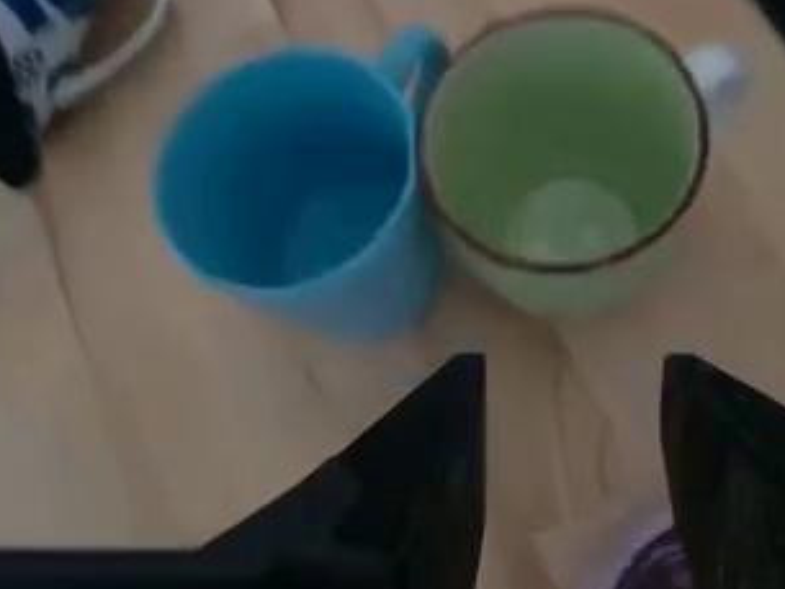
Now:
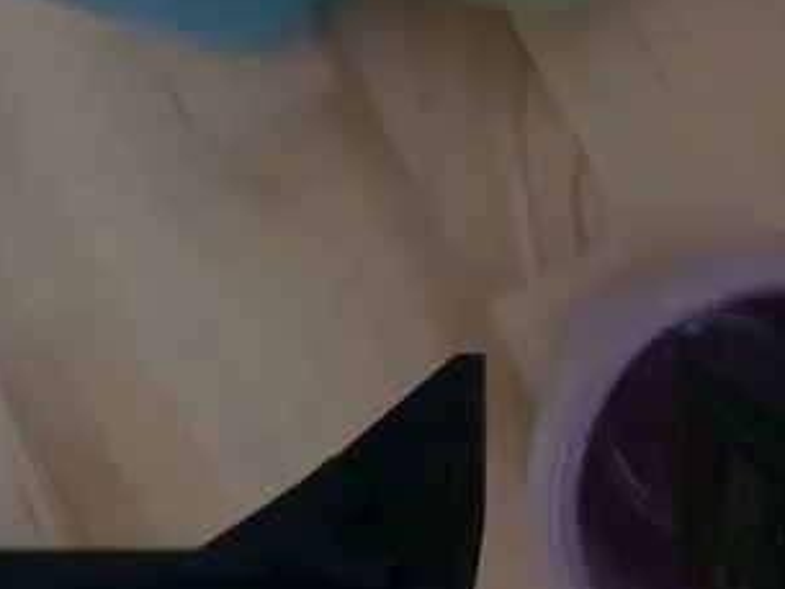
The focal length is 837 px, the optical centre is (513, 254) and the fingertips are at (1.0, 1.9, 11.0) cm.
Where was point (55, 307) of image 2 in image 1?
[192, 502]
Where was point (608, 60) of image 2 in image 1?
[623, 353]
